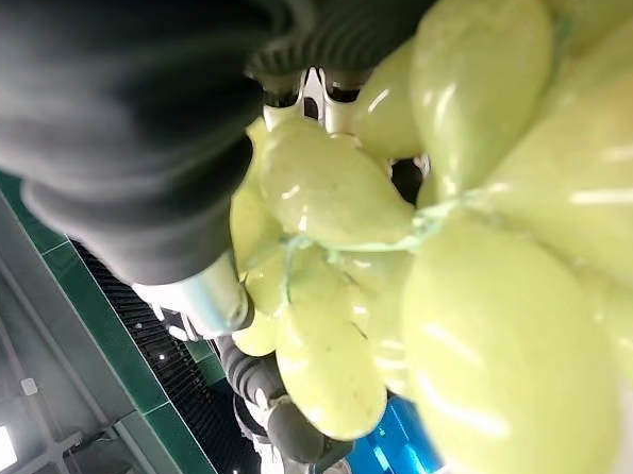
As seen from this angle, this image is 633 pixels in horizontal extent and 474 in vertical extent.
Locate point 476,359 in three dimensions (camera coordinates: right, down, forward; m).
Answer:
(0.028, 0.022, 0.062)

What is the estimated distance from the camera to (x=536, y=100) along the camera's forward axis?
6.1cm

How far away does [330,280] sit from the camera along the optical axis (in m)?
0.092

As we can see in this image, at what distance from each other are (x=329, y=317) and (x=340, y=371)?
0.056 ft

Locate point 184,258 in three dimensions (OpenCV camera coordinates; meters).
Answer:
(-0.028, 0.005, 0.069)

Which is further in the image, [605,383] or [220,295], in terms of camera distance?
[220,295]

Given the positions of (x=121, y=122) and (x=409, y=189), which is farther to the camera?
(x=409, y=189)

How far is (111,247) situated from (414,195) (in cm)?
6.5

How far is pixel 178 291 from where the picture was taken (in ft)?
0.253

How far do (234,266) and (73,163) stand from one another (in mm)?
47

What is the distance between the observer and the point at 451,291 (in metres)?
0.066

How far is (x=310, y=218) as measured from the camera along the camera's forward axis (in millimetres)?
79

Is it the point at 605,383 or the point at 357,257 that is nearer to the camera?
the point at 605,383

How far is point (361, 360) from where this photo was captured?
0.099m

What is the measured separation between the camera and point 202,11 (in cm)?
4.4

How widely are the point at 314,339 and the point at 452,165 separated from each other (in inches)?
2.29

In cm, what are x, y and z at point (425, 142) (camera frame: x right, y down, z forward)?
(2.2, -1.9, 7.2)

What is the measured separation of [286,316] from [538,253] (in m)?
0.062

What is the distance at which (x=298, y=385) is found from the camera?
0.330 feet

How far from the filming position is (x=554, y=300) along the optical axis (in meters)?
0.061

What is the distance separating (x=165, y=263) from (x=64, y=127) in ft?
0.102
